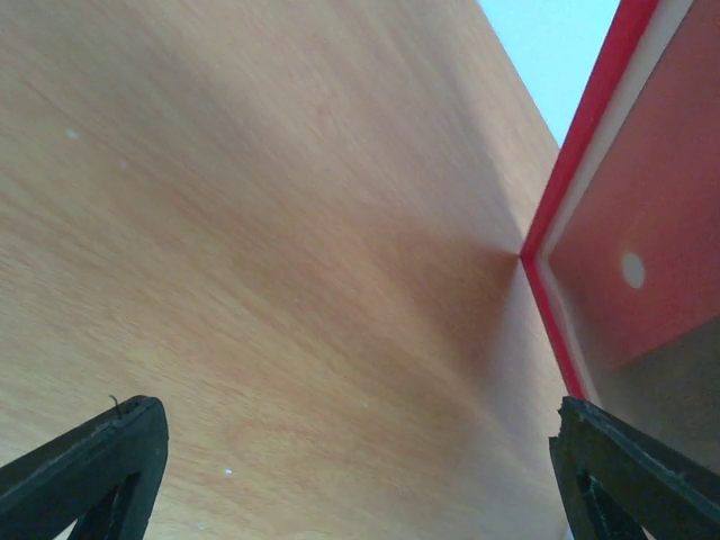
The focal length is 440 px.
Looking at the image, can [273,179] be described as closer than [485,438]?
Yes

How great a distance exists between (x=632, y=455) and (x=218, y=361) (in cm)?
22.3

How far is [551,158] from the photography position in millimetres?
636

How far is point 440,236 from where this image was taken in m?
0.416

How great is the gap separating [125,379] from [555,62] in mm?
620

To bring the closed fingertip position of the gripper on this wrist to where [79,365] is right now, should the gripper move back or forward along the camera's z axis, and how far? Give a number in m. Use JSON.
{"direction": "forward", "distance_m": 0.110}

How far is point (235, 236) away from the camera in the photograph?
268 mm

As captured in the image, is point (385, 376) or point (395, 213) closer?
point (385, 376)

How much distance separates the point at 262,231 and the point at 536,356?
0.388 m

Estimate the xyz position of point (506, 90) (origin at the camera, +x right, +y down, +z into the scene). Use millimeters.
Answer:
(191, -223, 555)

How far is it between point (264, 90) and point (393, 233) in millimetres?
149

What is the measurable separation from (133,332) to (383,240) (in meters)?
0.200

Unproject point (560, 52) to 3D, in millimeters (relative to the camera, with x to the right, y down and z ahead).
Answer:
(266, -279, 568)

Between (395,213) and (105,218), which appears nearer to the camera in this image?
(105,218)

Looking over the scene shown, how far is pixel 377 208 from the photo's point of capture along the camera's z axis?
1.179 ft

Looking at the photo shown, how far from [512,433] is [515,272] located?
6.99 inches

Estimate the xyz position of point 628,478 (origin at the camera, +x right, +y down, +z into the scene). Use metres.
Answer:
(0.042, 0.033, 0.068)

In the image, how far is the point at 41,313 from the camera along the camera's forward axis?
19.7cm

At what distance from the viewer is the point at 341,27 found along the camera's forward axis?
35.4 centimetres

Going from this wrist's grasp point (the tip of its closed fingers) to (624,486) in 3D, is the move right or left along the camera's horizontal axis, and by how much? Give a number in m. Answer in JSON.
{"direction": "right", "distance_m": 0.042}

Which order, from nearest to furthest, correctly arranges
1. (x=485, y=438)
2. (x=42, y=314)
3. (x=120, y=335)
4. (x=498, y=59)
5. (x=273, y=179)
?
(x=42, y=314) → (x=120, y=335) → (x=273, y=179) → (x=485, y=438) → (x=498, y=59)

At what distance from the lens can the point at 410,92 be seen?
0.409m

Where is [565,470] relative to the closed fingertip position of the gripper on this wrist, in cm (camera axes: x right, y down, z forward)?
(4.1, 0.7, -0.8)

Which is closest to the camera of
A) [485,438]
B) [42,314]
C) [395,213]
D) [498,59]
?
[42,314]

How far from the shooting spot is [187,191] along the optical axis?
9.86 inches

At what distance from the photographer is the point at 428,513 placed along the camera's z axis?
0.363 metres

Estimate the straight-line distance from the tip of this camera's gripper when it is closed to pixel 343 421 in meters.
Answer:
0.229
